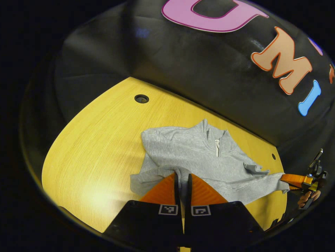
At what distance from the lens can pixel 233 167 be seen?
0.920ft

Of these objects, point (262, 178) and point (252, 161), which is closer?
point (262, 178)

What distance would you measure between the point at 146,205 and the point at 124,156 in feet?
0.61

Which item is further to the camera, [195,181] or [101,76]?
[101,76]

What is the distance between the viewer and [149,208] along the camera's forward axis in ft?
0.21

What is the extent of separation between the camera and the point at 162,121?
13.78 inches

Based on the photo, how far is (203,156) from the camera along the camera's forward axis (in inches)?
11.12

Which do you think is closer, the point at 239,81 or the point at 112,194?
the point at 112,194

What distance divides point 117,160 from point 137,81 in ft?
1.27

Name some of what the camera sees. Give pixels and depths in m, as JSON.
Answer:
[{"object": "yellow wooden table", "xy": [101, 146], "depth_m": 0.230}, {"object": "grey zip-neck sweatshirt", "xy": [188, 150], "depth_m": 0.281}, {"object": "black booth wall", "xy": [206, 77], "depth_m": 0.336}]

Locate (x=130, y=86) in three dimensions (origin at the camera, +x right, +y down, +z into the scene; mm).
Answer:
(-159, -183, 419)

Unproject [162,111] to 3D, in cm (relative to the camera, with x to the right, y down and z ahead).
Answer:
(-1.6, -5.7, 38.3)

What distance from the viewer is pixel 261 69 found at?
24.0 centimetres

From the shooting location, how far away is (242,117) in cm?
42.4

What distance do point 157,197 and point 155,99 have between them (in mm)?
384

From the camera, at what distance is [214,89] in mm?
367

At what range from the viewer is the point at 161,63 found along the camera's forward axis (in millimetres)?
323

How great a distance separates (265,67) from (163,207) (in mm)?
484
